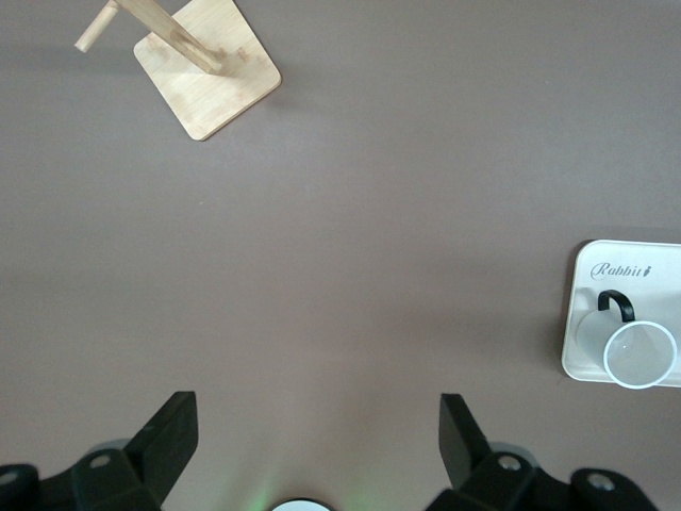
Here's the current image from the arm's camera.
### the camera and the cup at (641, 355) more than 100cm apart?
nope

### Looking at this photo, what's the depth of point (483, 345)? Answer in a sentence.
The camera is 64.6cm from point (483, 345).

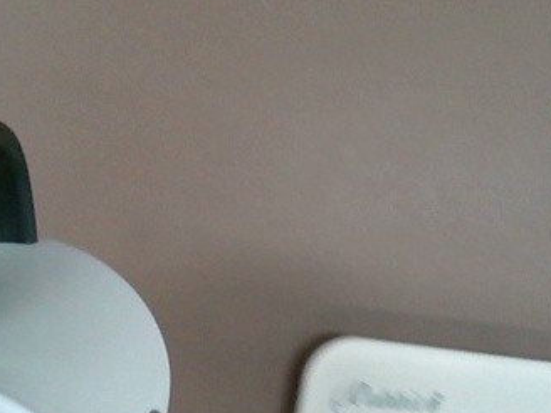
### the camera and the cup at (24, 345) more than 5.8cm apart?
yep

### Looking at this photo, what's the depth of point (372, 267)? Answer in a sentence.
The camera is 48.9cm from point (372, 267).

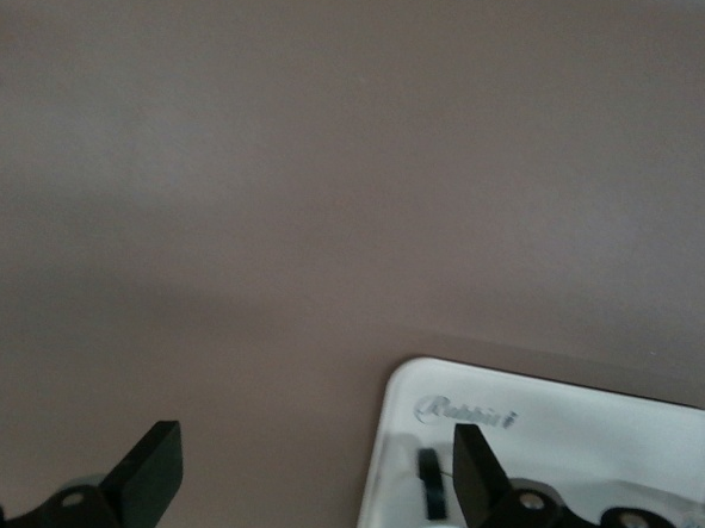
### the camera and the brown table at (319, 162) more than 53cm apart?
nope

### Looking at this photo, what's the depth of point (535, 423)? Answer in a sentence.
The camera is 40.3cm from point (535, 423).

